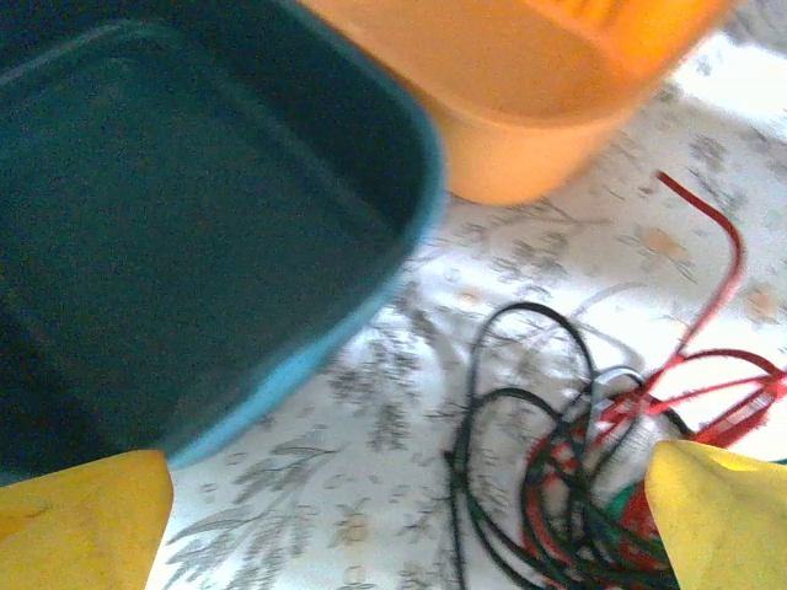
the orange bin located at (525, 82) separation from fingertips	22.1 cm
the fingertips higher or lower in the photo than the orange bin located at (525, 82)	lower
